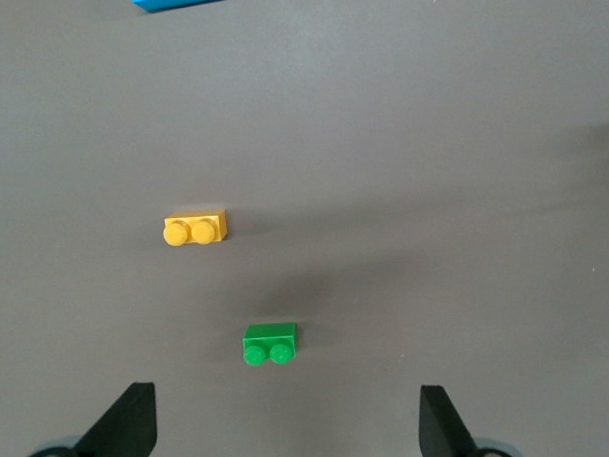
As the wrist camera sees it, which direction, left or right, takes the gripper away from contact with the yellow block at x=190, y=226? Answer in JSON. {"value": "right"}
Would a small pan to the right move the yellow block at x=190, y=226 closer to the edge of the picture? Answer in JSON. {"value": "yes"}
